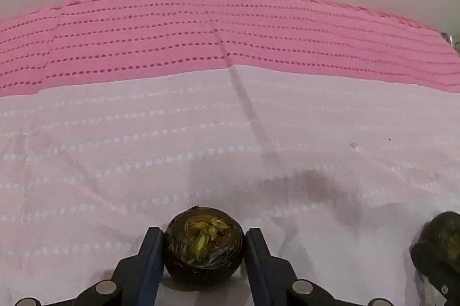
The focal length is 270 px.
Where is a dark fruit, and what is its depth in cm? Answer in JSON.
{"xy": [202, 240], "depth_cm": 10.7}
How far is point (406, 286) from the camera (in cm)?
11.8
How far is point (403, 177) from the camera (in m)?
0.161
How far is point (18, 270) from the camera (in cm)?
10.6
